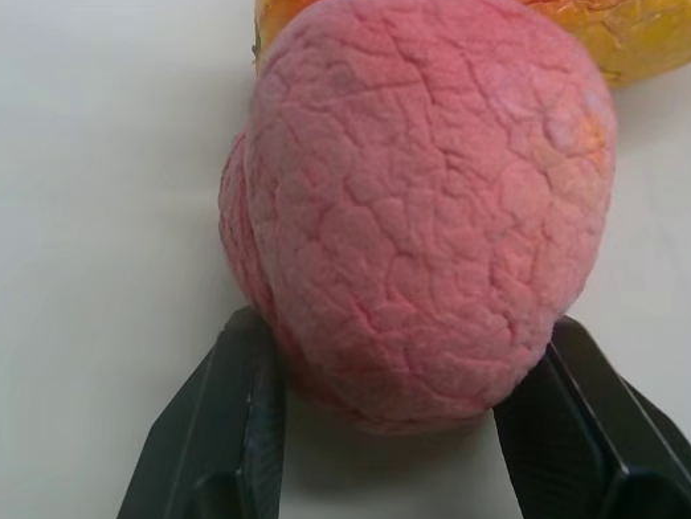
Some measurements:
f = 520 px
distance from camera to pixel <429, 29>?
=> about 6.6 cm
distance from camera to pixel <397, 253>?
=> about 6.3 cm
distance from camera to pixel <215, 375>?
=> about 6.8 cm
distance from camera to pixel <640, 12>?
=> about 9.8 cm
distance from camera to pixel <224, 433>?
=> about 6.2 cm
distance from camera to pixel <477, 98>?
=> about 6.4 cm
Depth reading at pixel <258, 321>?
=> about 7.9 cm
What is the distance between pixel <429, 29> and pixel <224, 433>, measured point to point?
=> about 5.6 cm
